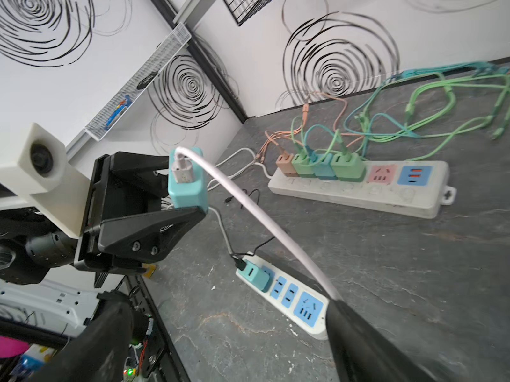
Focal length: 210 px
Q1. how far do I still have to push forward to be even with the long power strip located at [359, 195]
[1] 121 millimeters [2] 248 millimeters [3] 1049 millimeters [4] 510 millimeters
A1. 2

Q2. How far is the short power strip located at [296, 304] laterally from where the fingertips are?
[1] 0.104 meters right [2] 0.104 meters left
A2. 1

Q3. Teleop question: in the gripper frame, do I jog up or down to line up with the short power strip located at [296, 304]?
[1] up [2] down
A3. 2

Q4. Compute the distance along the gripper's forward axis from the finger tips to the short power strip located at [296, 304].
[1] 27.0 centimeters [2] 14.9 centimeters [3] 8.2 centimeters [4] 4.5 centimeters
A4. 2

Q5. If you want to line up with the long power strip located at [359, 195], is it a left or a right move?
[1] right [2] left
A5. 1

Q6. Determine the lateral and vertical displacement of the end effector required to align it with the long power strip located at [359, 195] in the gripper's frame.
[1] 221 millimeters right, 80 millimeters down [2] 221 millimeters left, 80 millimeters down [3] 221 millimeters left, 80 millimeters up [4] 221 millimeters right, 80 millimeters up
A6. 1

